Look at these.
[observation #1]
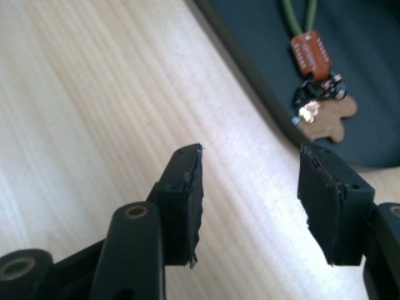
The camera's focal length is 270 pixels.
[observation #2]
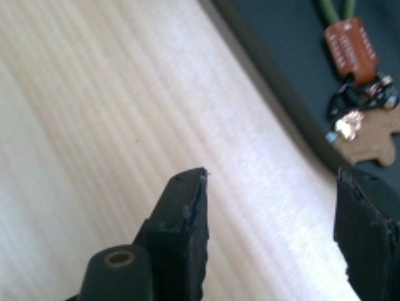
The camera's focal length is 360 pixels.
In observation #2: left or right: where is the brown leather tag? Right
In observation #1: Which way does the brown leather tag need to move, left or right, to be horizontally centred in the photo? Left
